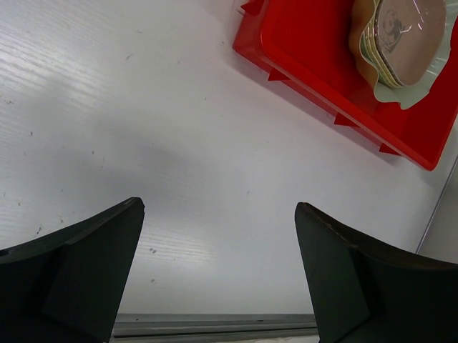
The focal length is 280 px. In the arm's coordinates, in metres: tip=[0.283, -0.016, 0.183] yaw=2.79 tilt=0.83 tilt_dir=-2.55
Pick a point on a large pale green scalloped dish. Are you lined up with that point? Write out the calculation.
Large pale green scalloped dish: pixel (408, 96)
Going straight down, the gripper lands at: (134, 155)
Error right in the image: about 0.396 m
Error up in the image: about 0.068 m
Image right, in the arm's axes = (cos(yaw), sin(yaw)) = (cos(2.79), sin(2.79)) = (-0.939, 0.344)
Image up, in the arm's axes = (-sin(yaw), cos(yaw)) = (-0.344, -0.939)
Move = error right * image right + error up * image up = 0.396 * (-0.939, 0.344) + 0.068 * (-0.344, -0.939) = (-0.395, 0.072) m
Goal = tip + move = (0.283, -0.016) + (-0.395, 0.072) = (-0.112, 0.056) m
Length of the move = sqrt((-0.395)^2 + 0.072^2) = 0.402 m
Lined up (within 0.02 m)? 0.402 >= 0.02, so no
